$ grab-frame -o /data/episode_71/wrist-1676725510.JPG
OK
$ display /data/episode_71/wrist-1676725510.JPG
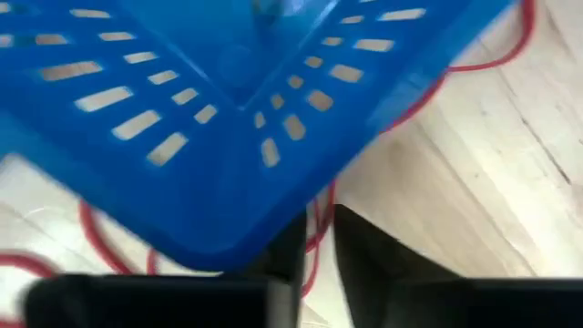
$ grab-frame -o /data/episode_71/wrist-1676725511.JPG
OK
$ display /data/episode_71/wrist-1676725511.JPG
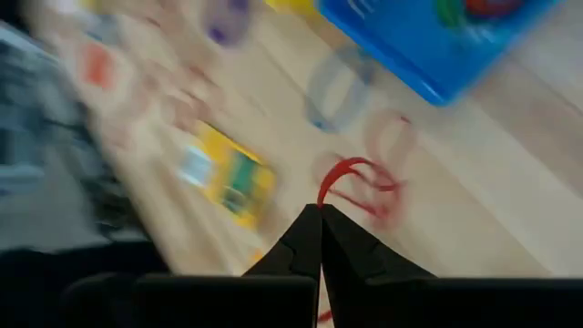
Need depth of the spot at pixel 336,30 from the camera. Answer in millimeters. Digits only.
257

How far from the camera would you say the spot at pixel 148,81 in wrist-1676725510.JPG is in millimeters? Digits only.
78

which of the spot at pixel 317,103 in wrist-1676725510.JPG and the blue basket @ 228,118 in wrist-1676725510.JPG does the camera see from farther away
blue basket @ 228,118 in wrist-1676725510.JPG

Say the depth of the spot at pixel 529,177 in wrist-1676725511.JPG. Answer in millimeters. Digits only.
197

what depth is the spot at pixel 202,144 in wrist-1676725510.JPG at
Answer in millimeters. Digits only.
75

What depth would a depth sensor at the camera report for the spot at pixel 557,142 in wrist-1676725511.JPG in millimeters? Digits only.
189

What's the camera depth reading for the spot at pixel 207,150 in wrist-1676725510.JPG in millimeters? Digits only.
74

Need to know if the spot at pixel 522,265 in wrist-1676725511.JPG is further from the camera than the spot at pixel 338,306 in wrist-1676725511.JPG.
yes

